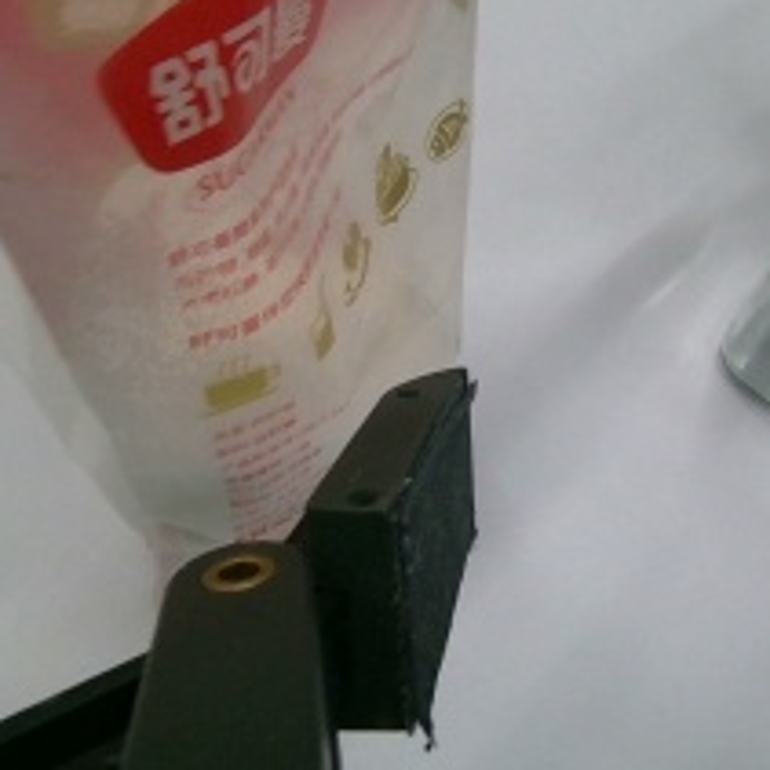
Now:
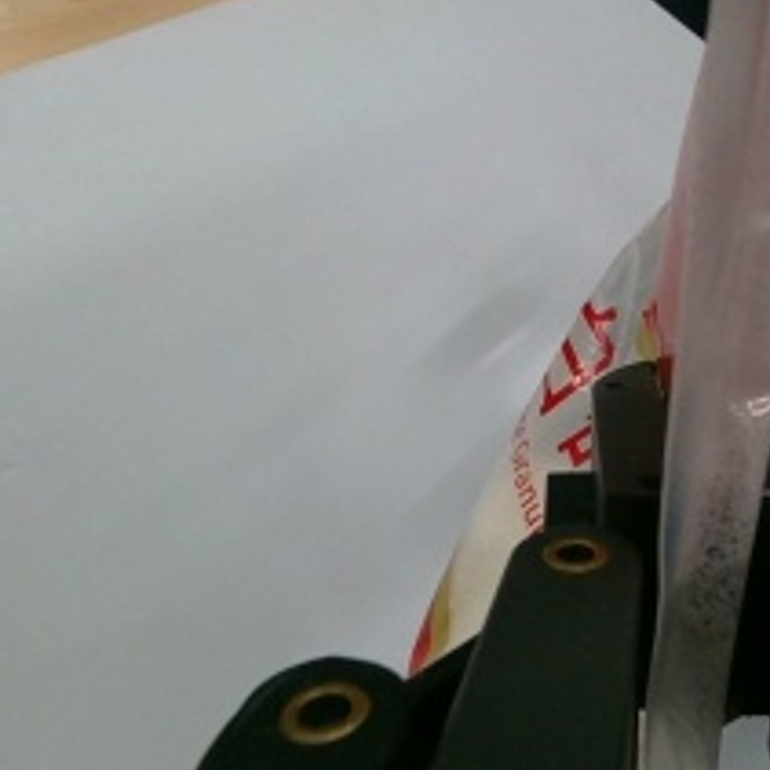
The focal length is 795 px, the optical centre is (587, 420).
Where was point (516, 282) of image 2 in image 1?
[669, 219]
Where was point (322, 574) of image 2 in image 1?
[494, 556]
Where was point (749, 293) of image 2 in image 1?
moved
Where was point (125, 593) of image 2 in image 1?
hidden
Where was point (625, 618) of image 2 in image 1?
on the gripper
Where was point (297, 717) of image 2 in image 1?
on the gripper
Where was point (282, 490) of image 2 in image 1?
hidden
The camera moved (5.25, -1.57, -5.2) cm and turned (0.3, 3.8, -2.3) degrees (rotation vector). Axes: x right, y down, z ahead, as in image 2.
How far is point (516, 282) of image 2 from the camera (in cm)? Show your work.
Match in image 1: (669, 219)
Lens distortion: small
With the camera's turn undone = (669, 219) rotated by (-0.3, -3.8, 2.3) degrees = (624, 227)
Parallax in x = 624 - 516 = 108 px
Pixels from centre = 624 - 587 = 37 px
Depth = (focal length * move right - pixels from centre * move ahead) / parallax = (795 * 5.25 - 37 * (-5.2)) / 108 = (4173.75 - (-192.4)) / 108 = 4366.15 / 108 = 40.4 cm
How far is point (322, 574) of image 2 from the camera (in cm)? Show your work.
Match in image 1: (494, 556)
Lens distortion: small
With the camera's turn undone = (494, 556) rotated by (-0.3, -3.8, 2.3) degrees = (434, 557)
Parallax in x = 434 - 322 = 112 px
Pixels from centre = 434 - 587 = -153 px
Depth = (focal length * move right - pixels from centre * move ahead) / parallax = (795 * 5.25 - (-153) * (-5.2)) / 112 = (4173.75 - 795.6) / 112 = 3378.15 / 112 = 30.2 cm
